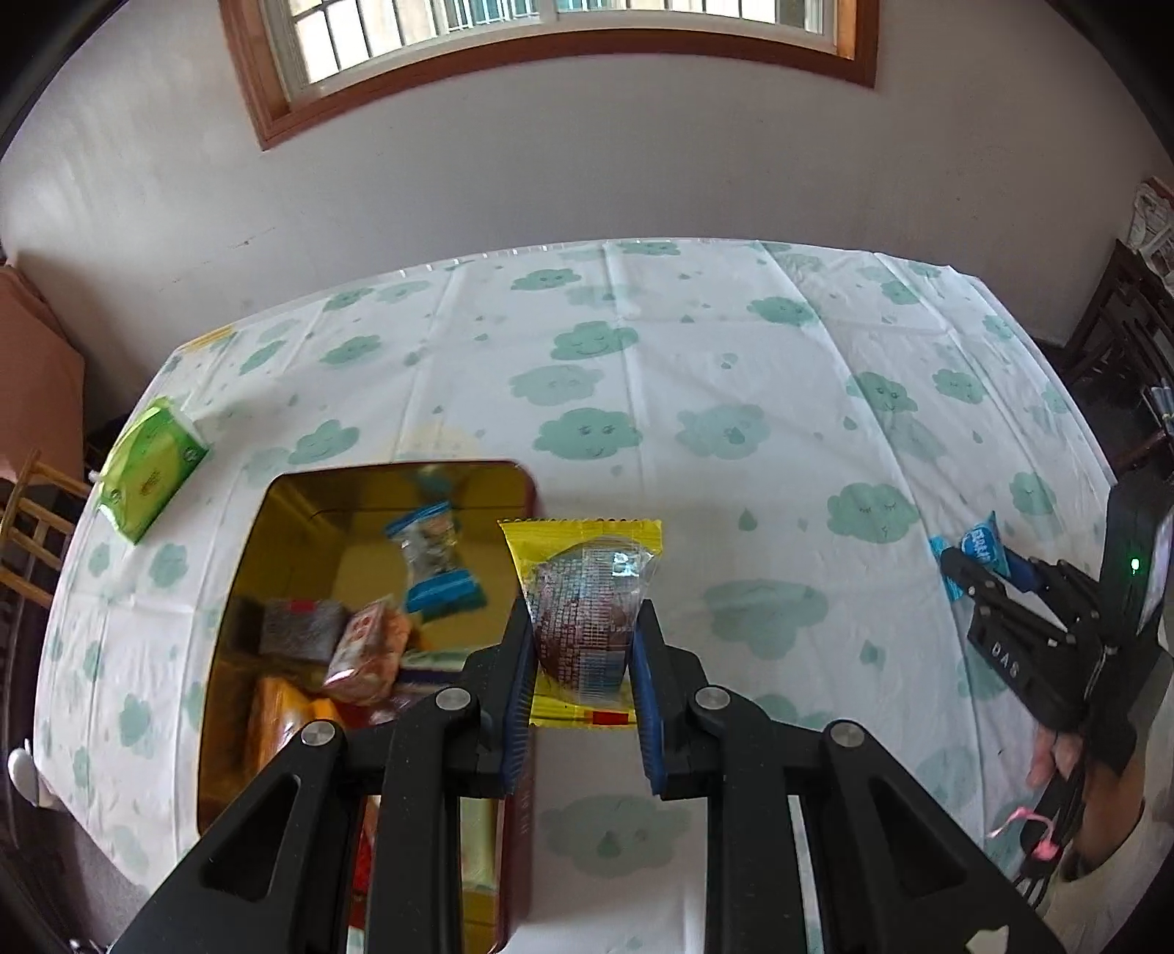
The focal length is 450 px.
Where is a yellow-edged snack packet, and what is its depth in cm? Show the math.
Pixel: (585, 574)
Edge pixels: (581, 520), (581, 706)
Apparent size = 706 - 520 = 186 px
Physical size ≈ 4.7 cm
Depth = focal length × physical size / apparent size = 450 × 4.7 / 186 = 11.4 cm
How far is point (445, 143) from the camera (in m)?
0.782
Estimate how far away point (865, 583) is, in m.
0.218
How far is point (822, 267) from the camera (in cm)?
40.1
